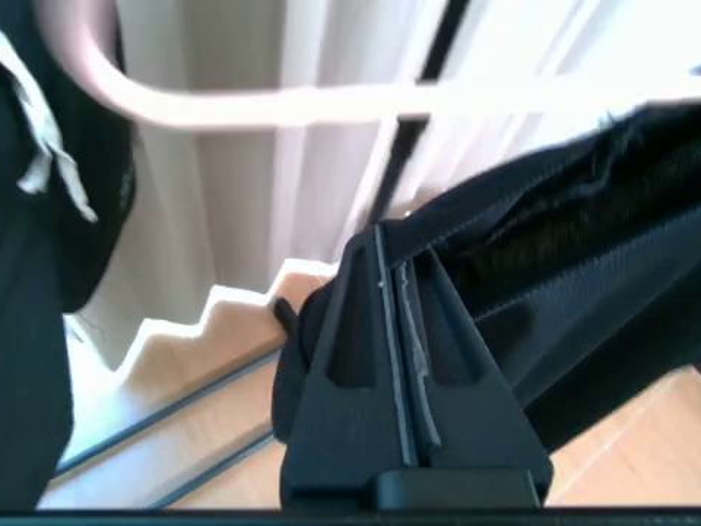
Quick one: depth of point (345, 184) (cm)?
103.2 centimetres.
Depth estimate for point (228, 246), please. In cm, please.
102.5 centimetres.
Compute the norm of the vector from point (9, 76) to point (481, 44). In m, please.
0.683 metres.
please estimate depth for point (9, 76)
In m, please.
0.247 metres.
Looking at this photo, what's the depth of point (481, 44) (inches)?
29.5 inches.
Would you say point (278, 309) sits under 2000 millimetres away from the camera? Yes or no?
Yes.
